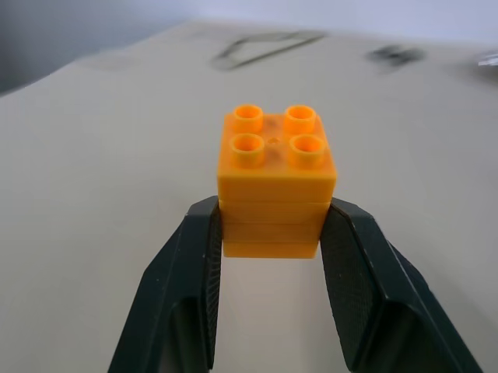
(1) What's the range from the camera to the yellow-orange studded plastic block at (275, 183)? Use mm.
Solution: approx. 81 millimetres
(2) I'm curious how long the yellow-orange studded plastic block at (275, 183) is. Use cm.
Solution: approx. 4.7 centimetres
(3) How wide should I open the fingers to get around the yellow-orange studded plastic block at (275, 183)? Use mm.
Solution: approx. 31 millimetres
